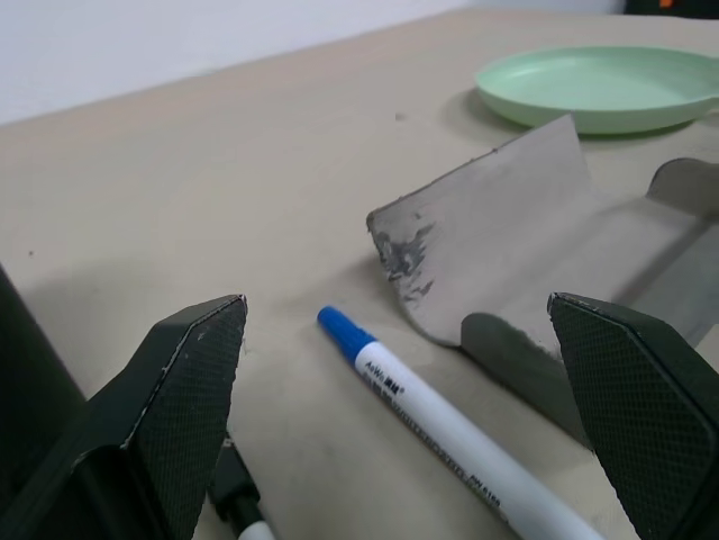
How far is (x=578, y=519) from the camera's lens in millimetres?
109

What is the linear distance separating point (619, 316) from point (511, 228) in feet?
0.448

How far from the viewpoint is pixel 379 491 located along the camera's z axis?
0.131 m

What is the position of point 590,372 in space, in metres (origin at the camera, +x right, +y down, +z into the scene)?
(0.043, 0.019, 0.084)

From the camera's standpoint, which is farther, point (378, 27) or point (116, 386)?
point (378, 27)

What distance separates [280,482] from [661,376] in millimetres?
111

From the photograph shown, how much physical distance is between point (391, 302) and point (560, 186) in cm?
11.1

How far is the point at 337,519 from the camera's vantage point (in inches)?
4.92

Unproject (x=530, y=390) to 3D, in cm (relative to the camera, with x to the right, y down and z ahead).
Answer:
(5.2, 3.6, 13.6)

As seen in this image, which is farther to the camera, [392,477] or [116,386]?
[392,477]

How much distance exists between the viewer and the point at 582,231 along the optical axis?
0.727ft

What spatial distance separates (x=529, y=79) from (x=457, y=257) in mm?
314

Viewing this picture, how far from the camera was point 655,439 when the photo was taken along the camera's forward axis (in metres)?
0.066

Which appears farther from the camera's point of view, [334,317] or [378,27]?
[378,27]

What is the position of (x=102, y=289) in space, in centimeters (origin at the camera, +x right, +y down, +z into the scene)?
(-13.7, 0.8, 23.2)

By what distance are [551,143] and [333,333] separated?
5.82 inches

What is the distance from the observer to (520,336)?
0.424 ft

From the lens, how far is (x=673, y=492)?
0.062m

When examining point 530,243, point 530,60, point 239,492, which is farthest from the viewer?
point 530,60

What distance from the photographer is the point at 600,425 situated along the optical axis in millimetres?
80

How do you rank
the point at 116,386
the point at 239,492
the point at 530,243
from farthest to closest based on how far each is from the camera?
the point at 530,243 > the point at 239,492 > the point at 116,386

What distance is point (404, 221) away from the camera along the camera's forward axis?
170 mm

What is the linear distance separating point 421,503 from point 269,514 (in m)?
0.044
